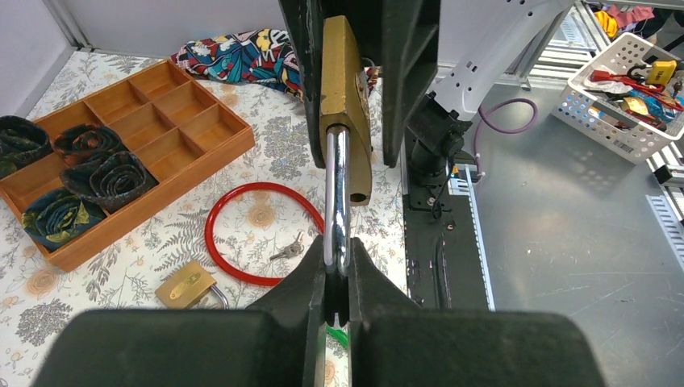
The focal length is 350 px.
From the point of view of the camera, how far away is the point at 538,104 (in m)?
0.767

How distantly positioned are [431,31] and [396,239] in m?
0.422

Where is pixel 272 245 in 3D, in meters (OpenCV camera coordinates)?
(-0.112, 0.075, 0.541)

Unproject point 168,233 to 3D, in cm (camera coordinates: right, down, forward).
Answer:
(-27.3, 5.6, 53.8)

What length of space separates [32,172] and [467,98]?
66.9 cm

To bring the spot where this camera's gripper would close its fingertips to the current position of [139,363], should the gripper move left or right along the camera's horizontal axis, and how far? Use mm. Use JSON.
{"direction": "left", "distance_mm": 16}

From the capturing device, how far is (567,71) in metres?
0.840

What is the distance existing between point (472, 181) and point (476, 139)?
109 millimetres

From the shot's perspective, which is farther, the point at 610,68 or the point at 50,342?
the point at 610,68

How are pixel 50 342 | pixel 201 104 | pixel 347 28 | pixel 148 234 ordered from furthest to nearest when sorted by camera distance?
pixel 201 104 → pixel 148 234 → pixel 50 342 → pixel 347 28

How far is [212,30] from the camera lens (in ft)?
2.532

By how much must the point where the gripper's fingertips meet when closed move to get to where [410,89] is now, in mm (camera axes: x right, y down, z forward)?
(36, -73, 25)

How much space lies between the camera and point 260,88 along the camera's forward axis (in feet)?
2.391

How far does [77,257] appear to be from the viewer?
0.488 metres

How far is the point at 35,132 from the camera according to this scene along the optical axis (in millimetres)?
531

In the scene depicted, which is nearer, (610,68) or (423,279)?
(423,279)

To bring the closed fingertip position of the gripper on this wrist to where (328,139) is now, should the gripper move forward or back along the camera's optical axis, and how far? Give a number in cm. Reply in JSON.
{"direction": "back", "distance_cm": 3.3}

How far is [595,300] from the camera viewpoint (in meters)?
0.527

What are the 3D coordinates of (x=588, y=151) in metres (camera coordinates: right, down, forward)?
(0.499, -0.094, 0.699)

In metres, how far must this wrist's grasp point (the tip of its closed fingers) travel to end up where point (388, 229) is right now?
0.430

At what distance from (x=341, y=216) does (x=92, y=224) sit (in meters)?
0.521

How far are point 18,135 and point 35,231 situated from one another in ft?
0.571

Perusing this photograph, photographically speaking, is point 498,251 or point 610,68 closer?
point 498,251

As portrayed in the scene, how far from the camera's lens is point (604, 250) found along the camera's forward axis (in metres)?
0.576

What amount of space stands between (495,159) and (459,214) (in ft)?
0.523

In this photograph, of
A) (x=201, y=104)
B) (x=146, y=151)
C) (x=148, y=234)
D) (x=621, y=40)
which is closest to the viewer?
(x=148, y=234)

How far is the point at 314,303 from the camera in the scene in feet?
0.253
